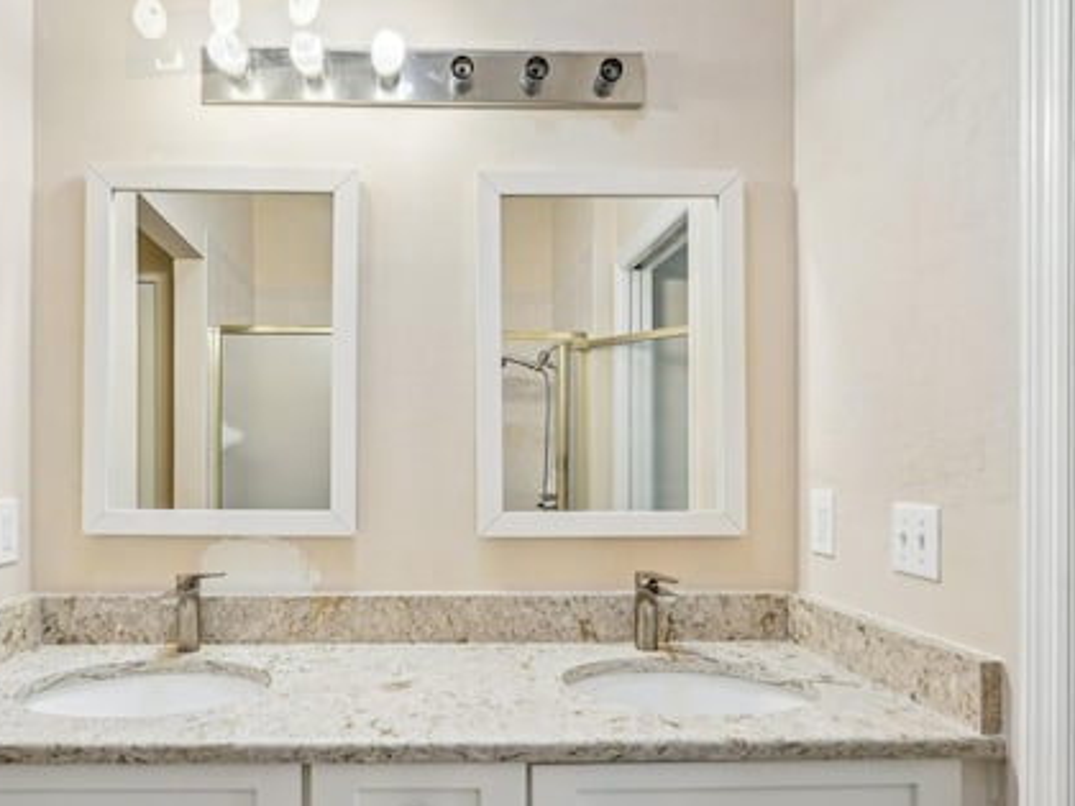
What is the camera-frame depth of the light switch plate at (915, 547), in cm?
125.5
